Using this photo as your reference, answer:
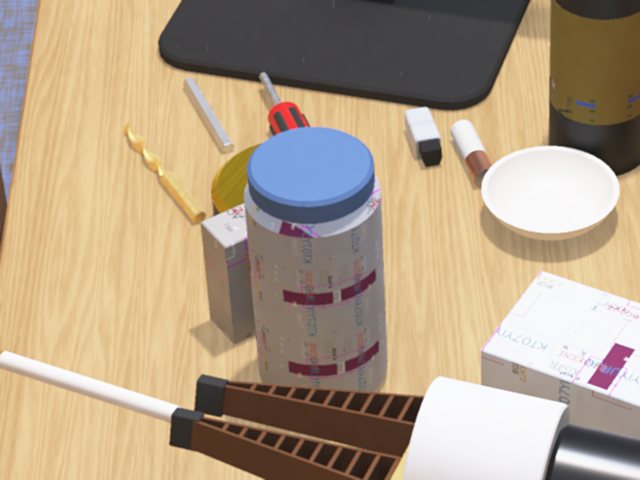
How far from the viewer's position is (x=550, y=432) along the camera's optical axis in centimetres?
112.5

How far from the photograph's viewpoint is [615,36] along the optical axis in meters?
1.393

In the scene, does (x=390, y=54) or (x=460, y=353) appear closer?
(x=460, y=353)

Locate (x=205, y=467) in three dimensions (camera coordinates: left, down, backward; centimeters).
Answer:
(6.0, 12.0, -129.1)

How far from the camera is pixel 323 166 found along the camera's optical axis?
1245mm

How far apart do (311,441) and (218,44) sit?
0.467 m

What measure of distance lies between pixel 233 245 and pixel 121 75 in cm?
27.8

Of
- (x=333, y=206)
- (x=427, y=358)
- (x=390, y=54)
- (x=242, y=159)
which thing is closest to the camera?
(x=333, y=206)

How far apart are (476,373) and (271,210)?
0.569ft

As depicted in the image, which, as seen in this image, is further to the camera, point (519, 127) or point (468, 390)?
point (519, 127)

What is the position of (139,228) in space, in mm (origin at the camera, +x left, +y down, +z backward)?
(106, -7, -1444)

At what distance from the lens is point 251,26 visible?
1.579m

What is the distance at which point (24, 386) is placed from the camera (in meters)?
1.345

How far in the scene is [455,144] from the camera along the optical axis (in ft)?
4.893

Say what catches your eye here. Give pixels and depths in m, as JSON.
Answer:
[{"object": "battery", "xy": [471, 150], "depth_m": 1.464}, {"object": "bowl", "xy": [550, 192], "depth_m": 1.446}]

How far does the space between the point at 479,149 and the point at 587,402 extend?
0.870 feet

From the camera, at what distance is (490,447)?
3.682 ft

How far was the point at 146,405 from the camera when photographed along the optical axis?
118.8 cm
